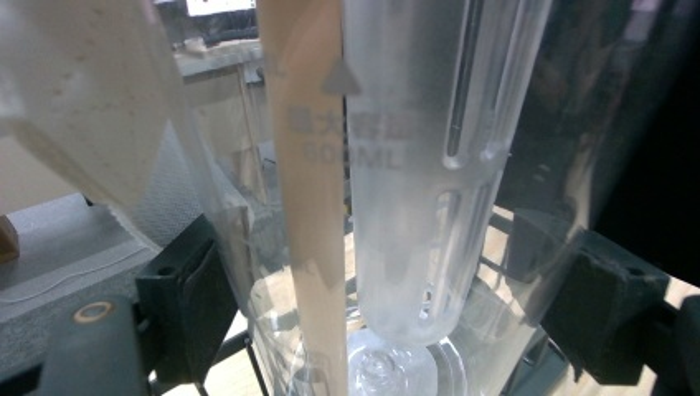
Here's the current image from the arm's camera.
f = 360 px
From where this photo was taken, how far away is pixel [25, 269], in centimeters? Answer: Maybe 134.7 cm.
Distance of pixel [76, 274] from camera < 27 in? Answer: No.
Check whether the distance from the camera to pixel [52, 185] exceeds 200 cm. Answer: No.
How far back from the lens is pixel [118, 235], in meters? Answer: It's 1.530 m away.
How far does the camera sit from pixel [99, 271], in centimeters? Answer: It's roughly 132.6 cm from the lens.
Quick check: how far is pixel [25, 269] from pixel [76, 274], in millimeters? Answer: Just about 222 mm.
